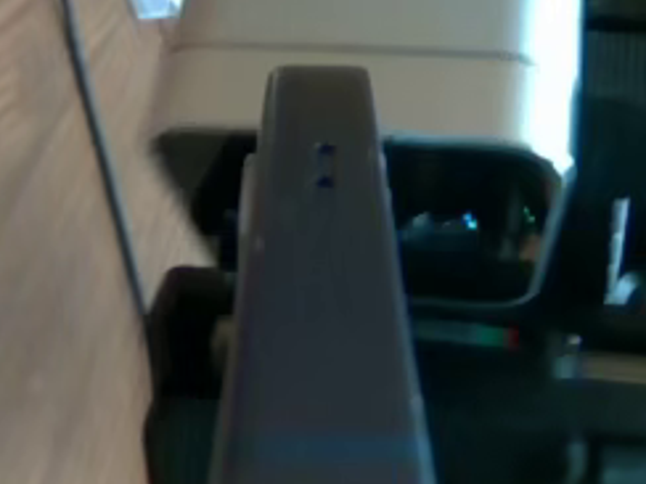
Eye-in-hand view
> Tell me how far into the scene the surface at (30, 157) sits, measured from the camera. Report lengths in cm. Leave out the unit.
34.5
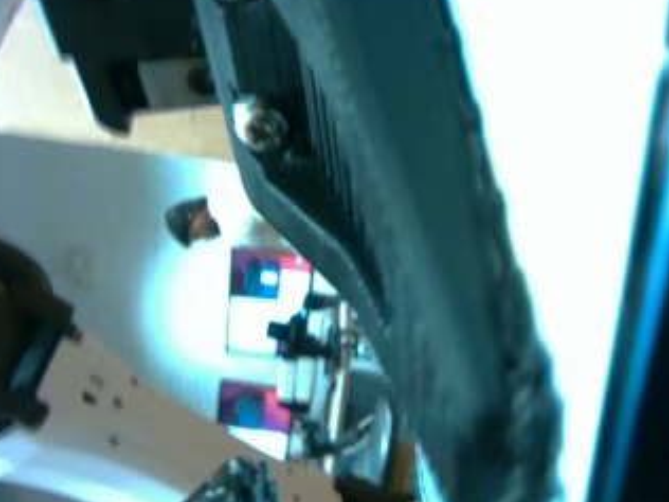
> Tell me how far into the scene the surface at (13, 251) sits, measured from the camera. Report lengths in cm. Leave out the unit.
34.2
